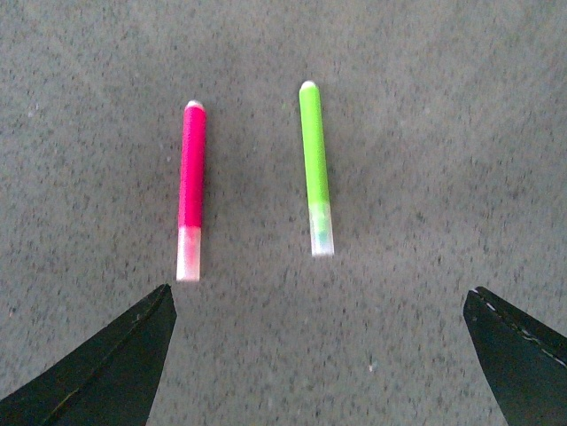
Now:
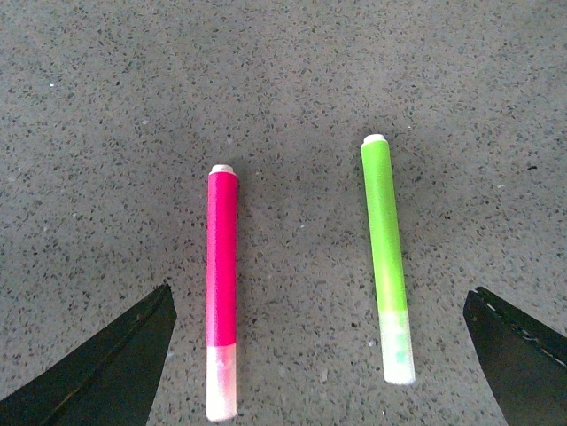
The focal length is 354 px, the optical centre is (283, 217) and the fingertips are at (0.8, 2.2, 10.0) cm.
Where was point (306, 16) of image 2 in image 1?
out of view
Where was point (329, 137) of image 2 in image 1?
[277, 88]
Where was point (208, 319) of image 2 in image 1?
[180, 214]
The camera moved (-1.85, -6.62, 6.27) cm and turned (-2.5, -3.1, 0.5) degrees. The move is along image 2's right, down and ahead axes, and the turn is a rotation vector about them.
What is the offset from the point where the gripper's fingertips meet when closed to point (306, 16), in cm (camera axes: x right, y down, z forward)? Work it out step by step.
Match in image 1: out of view, so can't triangulate
Depth by eye ~ 22.4 cm
Right of the camera = (x - centre x) * depth / focal length = (306 - 283) * 22.4 / 354 = 1.5 cm
Down from the camera = (y - centre y) * depth / focal length = (16 - 217) * 22.4 / 354 = -12.7 cm
From the fingertips = (right, down, depth) - fingertips = (1.5, -12.7, 22.4) - (0.8, 2.2, 10.0) = (0.7, -14.9, 12.4) cm
Between the fingers? no
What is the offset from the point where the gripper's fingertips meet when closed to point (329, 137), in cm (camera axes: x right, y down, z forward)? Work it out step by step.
Match in image 1: (277, 88)
Lens distortion: small
With the camera's turn undone = (277, 88) rotated by (2.5, 3.1, -0.5) degrees = (295, 70)
Disparity in y = 70 - 137 = -67 px
Pixels from centre = 70 - 217 = -147 px
Depth = (focal length * move down - pixels from centre * move ahead) / disparity = (354 * (-6.62) - (-147) * 6.27) / (-67) = (-2343.48 - (-921.69)) / (-67) = -1421.79 / (-67) = 21.2 cm
Right of the camera = (x - centre x) * depth / focal length = (329 - 283) * 21.2 / 354 = 2.8 cm
Down from the camera = (y - centre y) * depth / focal length = (137 - 217) * 21.2 / 354 = -4.8 cm
From the fingertips = (right, down, depth) - fingertips = (2.8, -4.8, 21.2) - (0.8, 2.2, 10.0) = (2.0, -7.0, 11.2) cm
Between the fingers? no
